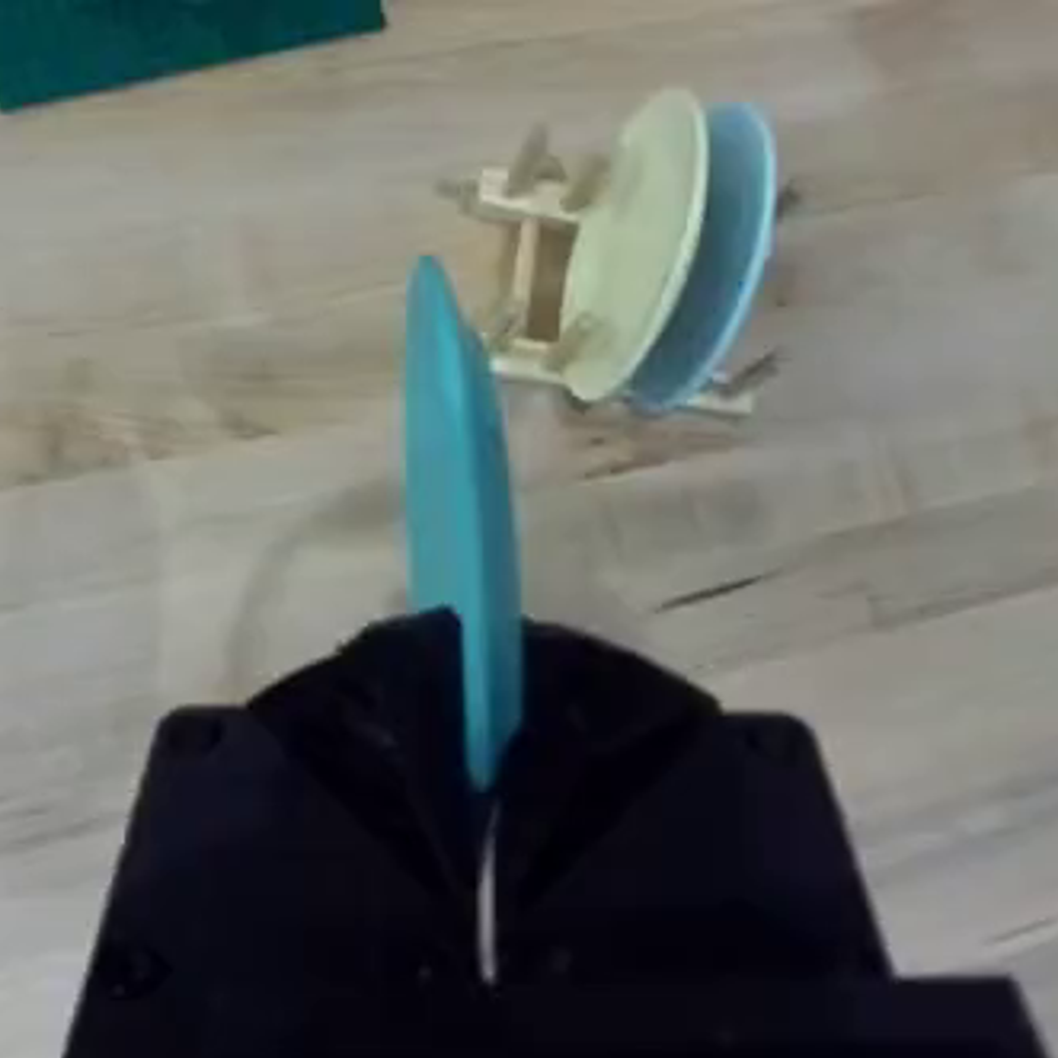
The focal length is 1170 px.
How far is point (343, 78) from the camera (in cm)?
48.6
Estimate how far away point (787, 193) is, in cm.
51.1
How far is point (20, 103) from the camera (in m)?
0.464
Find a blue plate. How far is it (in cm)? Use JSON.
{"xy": [736, 234], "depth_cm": 39.3}
